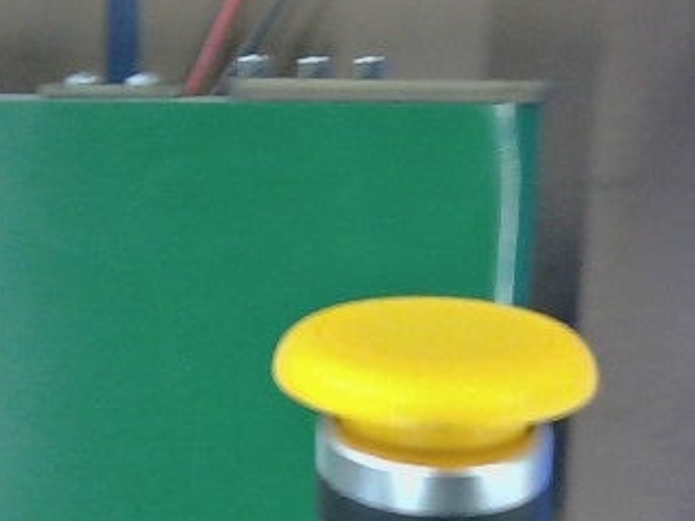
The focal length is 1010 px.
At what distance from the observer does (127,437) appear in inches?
10.99

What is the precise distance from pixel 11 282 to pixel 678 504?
25.7 cm

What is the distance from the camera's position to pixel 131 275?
0.272 m

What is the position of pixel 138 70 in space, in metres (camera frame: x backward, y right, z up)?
(-0.330, -0.068, 0.061)

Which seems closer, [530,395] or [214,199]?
[530,395]

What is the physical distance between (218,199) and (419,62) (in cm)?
10.4

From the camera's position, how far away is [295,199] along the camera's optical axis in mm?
274

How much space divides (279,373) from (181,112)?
0.441 feet

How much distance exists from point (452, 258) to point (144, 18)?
0.130 m

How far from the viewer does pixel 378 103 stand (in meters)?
0.272

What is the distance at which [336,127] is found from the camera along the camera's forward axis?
0.272 m

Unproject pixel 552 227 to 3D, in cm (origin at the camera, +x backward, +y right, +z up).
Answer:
(-35.7, 7.2, 1.1)

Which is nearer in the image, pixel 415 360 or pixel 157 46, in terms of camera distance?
pixel 415 360

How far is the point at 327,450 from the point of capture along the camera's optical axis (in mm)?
140

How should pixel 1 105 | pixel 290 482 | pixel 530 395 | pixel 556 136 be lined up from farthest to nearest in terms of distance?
pixel 556 136 → pixel 290 482 → pixel 1 105 → pixel 530 395

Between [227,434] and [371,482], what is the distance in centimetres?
15.5

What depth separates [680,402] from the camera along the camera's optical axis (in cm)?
37.3

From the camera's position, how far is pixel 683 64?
35.2cm

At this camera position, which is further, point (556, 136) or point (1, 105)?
point (556, 136)

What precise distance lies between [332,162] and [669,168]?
0.472 feet

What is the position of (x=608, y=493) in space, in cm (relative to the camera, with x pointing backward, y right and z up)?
(-37.7, 9.8, -8.7)

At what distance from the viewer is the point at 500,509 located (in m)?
0.133

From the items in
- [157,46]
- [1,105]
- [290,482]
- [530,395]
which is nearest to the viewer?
[530,395]
